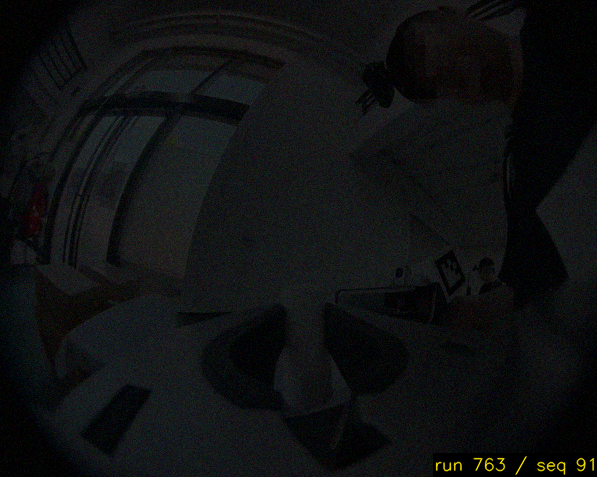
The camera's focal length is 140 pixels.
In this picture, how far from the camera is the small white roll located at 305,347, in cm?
9 centimeters
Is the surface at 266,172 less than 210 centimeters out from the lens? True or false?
true
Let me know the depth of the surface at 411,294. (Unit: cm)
14 centimeters
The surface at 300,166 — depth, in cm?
115 centimeters
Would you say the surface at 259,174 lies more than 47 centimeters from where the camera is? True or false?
true
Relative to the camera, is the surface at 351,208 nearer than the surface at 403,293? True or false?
false
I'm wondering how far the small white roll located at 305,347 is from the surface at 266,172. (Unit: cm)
116 centimeters
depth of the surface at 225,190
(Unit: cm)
93 centimeters
